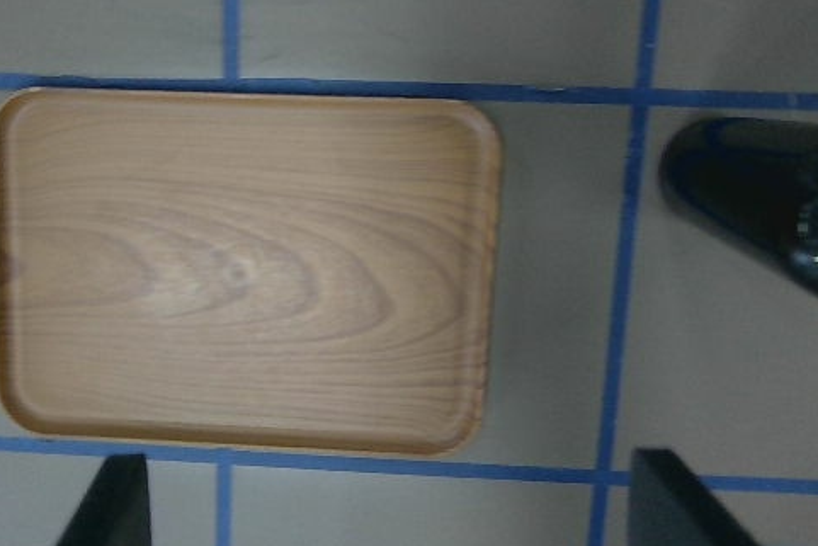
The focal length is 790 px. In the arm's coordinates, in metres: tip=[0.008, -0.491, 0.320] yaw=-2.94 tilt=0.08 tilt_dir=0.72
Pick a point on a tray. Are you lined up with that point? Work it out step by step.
Tray: at (228, 269)
Where the gripper would land: (381, 205)
Offset right in the image ≈ -0.095 m
Offset up in the image ≈ -0.042 m
Image right, in the arm's axes = (cos(yaw), sin(yaw)) = (cos(-2.94), sin(-2.94)) = (-0.980, -0.200)
Image up, in the arm's axes = (-sin(yaw), cos(yaw)) = (0.200, -0.980)
Move = offset right × image right + offset up × image up = -0.095 × (-0.980, -0.200) + (-0.042) × (0.200, -0.980) = (0.085, 0.060) m
Target = tip + move = (0.008, -0.491) + (0.085, 0.060) = (0.093, -0.431) m
Length of the move = √(0.085² + 0.060²) = 0.104 m
Lined up (within 0.02 m)? 0.104 ≥ 0.02, so no
